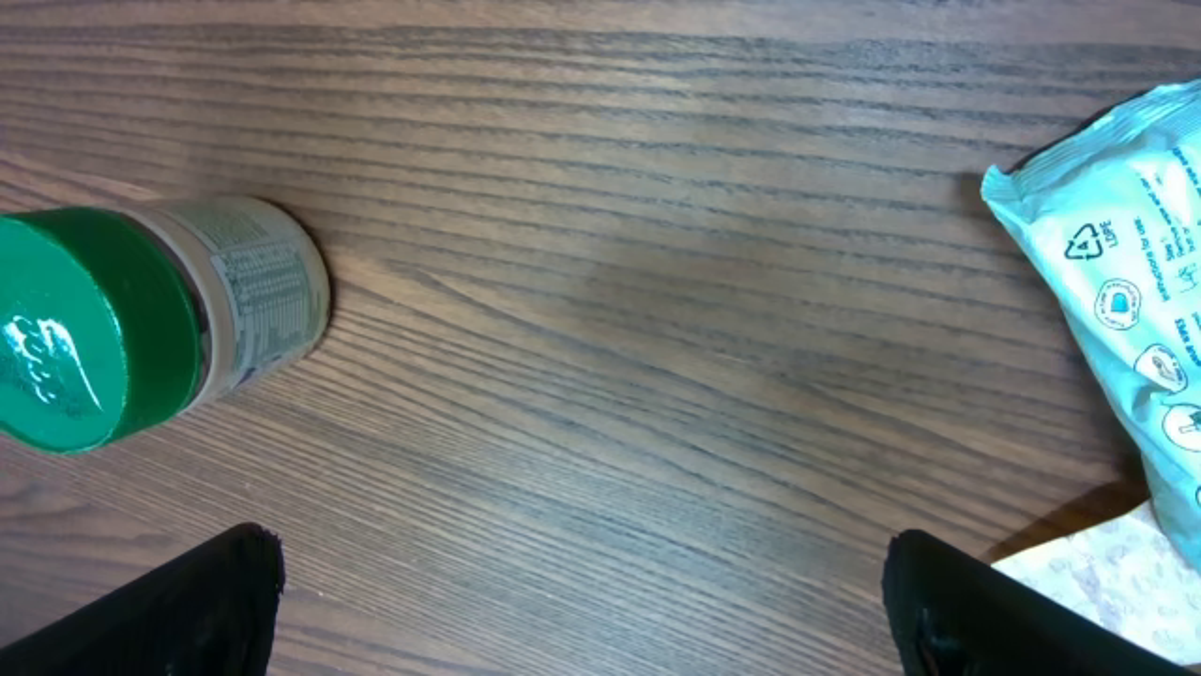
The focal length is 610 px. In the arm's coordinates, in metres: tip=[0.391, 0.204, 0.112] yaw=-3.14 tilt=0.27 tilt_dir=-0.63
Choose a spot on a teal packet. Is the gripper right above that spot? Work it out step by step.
Teal packet: pixel (1098, 205)
Going straight down, the gripper lands at: (671, 349)
Error right in the picture ≈ 0.104 m
Error up in the picture ≈ 0.051 m
Picture right, in the arm's axes = (cos(yaw), sin(yaw)) = (cos(-3.14), sin(-3.14)) = (-1.000, -0.002)
Picture up, in the arm's axes = (-sin(yaw), cos(yaw)) = (0.002, -1.000)
Move = error right × picture right + error up × picture up = 0.104 × (-1.000, -0.002) + 0.051 × (0.002, -1.000) = (-0.104, -0.051) m
Goal = tip + move = (0.391, 0.204) + (-0.104, -0.051) = (0.287, 0.153) m
Distance to move = √((-0.104)² + (-0.051)²) = 0.116 m
Lined up (within 0.02 m)? 0.116 ≥ 0.02, so no
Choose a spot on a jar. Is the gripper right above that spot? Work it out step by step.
Jar: pixel (164, 293)
Going straight down, the gripper lands at: (671, 349)
Error right in the picture ≈ -0.130 m
Error up in the picture ≈ 0.025 m
Picture right, in the arm's axes = (cos(yaw), sin(yaw)) = (cos(-3.14), sin(-3.14)) = (-1.000, -0.002)
Picture up, in the arm's axes = (-sin(yaw), cos(yaw)) = (0.002, -1.000)
Move = error right × picture right + error up × picture up = -0.130 × (-1.000, -0.002) + 0.025 × (0.002, -1.000) = (0.130, -0.025) m
Goal = tip + move = (0.391, 0.204) + (0.130, -0.025) = (0.521, 0.179) m
Distance to move = √(0.130² + (-0.025)²) = 0.132 m
Lined up (within 0.02 m)? 0.132 ≥ 0.02, so no
